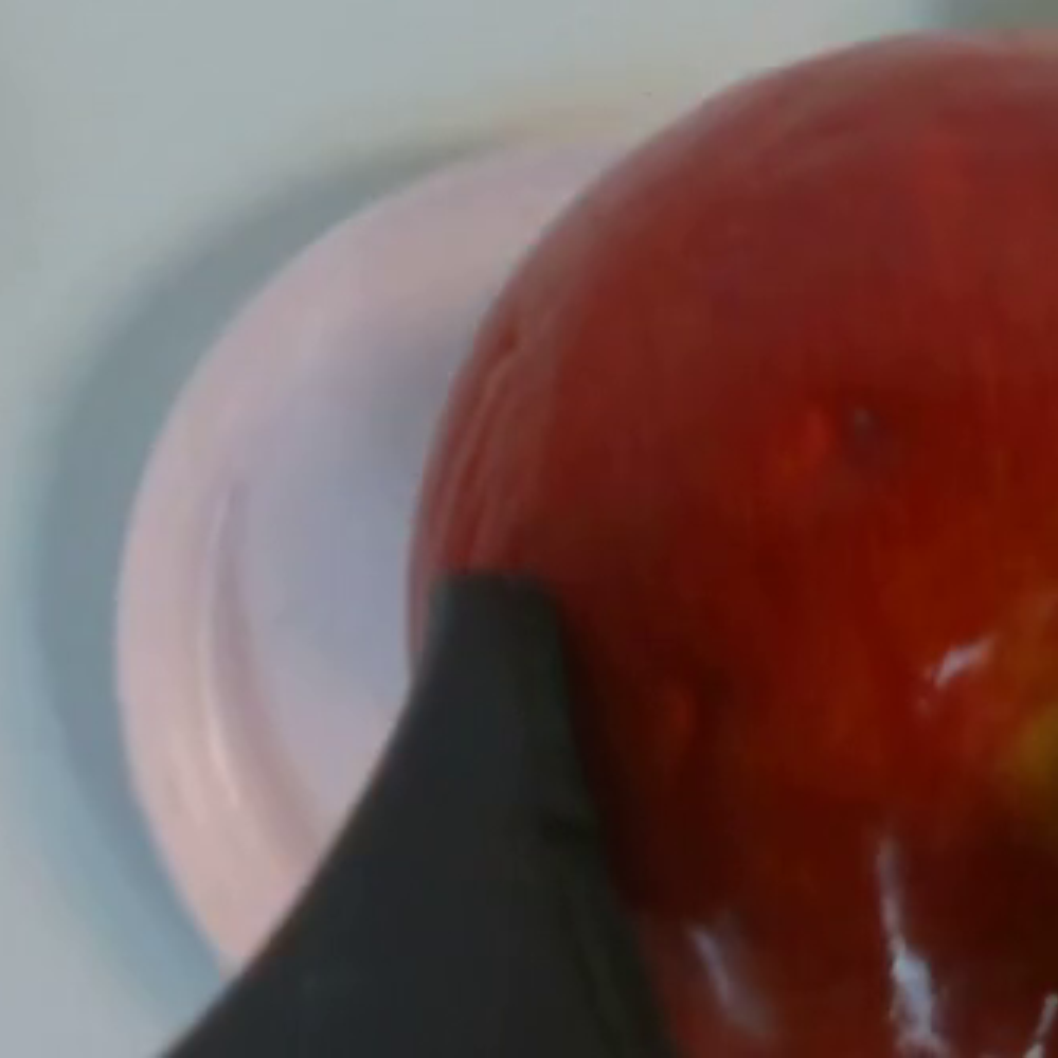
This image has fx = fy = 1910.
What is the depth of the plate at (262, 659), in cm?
34.2
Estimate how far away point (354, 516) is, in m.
0.35
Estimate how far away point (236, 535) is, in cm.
35.5
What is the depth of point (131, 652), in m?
0.34
